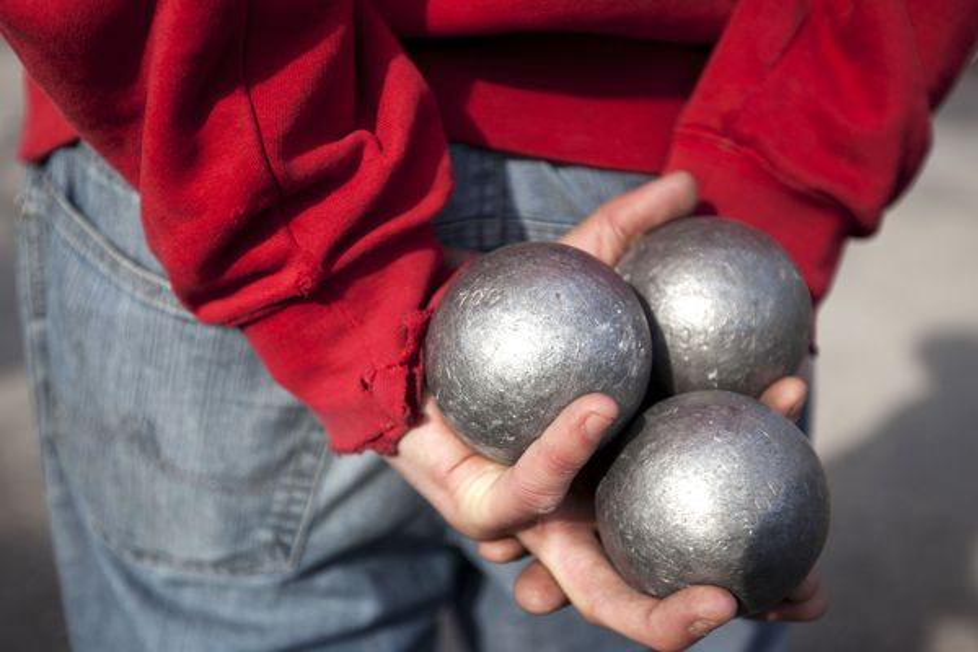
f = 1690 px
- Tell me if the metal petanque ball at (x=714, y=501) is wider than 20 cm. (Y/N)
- N.
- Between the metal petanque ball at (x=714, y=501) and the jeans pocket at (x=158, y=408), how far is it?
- 20.1 cm.
